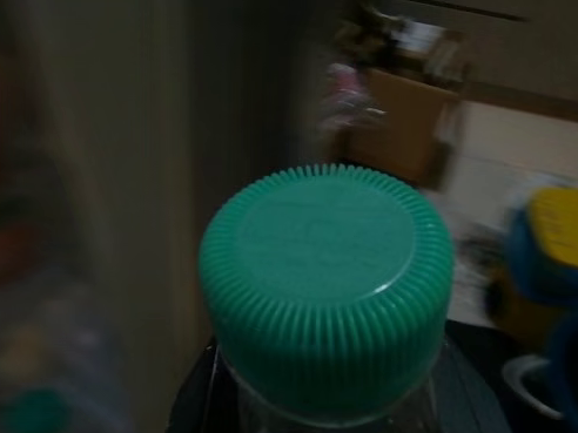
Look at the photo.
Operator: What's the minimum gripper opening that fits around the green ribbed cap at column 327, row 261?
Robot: Best guess: 1.3 inches.
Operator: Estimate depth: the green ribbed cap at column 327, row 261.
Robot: The green ribbed cap at column 327, row 261 sits about 2.4 inches away.
